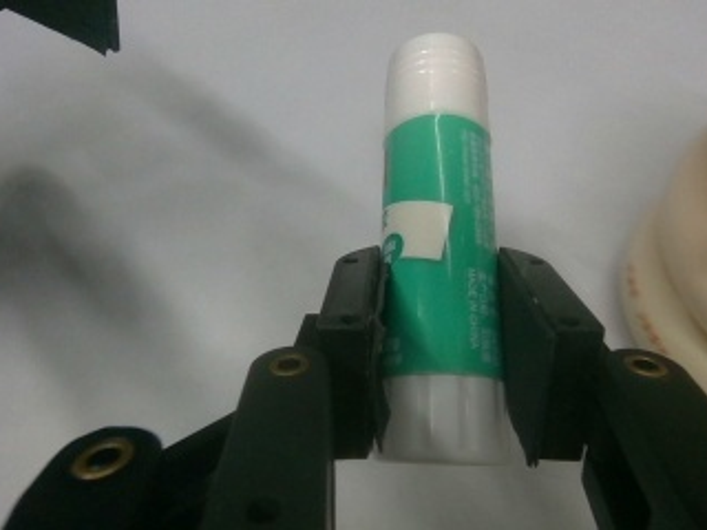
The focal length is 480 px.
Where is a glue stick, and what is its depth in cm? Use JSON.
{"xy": [440, 354], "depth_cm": 7.7}
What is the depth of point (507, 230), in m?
0.194
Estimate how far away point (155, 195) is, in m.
0.213
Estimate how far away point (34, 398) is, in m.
0.168
